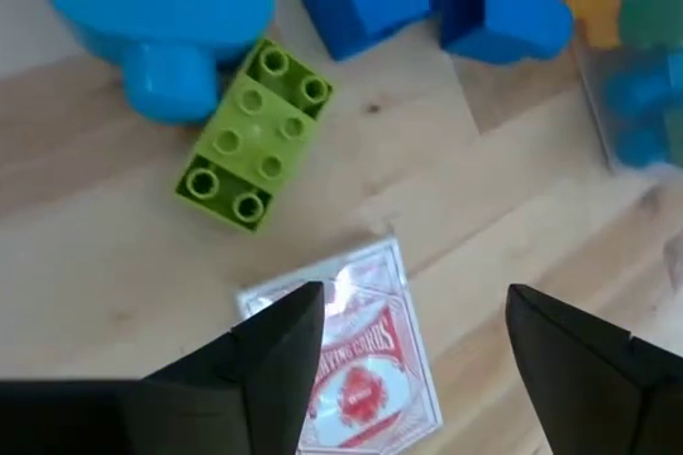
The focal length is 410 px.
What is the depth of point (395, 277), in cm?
18.4
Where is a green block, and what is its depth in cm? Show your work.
Position in the image: (253, 132)
Edge pixels: (212, 214), (296, 60)
Apparent size = √((296 - 212)² + (214 - 60)²) = 175 px
Physical size ≈ 6.1 cm
Distance = focal length × physical size / apparent size = 410 × 6.1 / 175 = 14.3 cm
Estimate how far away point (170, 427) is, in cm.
4.2
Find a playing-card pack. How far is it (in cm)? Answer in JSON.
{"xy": [347, 348], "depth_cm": 17.7}
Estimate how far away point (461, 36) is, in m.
0.181
